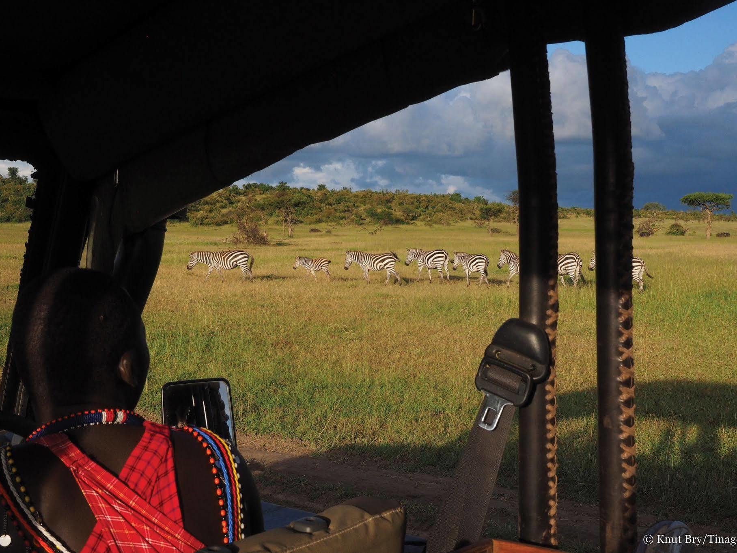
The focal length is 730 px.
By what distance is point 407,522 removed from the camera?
4.39 m

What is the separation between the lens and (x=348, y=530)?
2.90 feet

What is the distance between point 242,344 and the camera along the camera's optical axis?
1011cm

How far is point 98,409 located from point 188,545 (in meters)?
0.28

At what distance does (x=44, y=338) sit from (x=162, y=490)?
32 centimetres

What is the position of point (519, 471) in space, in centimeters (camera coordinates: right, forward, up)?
(31, 149, -39)

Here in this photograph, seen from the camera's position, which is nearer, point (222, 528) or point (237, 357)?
point (222, 528)

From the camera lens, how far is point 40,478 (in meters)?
1.05

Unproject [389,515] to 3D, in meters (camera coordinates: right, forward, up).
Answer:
(0.03, 0.93, -0.30)

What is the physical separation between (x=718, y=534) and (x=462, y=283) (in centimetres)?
1527

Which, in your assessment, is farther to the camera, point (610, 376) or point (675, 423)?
point (675, 423)

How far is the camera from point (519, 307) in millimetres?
1474

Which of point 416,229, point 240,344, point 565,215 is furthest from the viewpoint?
point 565,215

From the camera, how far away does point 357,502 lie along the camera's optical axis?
3.06ft

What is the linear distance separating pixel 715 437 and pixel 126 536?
19.0 ft

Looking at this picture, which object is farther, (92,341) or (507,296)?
(507,296)

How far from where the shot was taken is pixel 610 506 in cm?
138

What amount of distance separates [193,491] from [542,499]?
69cm

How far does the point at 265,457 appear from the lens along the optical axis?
18.7 ft

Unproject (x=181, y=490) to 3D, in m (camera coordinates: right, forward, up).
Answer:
(-0.29, 1.14, -0.33)

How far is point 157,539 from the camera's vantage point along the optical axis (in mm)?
1072

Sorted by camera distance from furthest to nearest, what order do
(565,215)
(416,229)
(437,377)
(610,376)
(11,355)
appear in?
1. (565,215)
2. (416,229)
3. (437,377)
4. (11,355)
5. (610,376)

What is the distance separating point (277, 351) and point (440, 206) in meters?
46.4
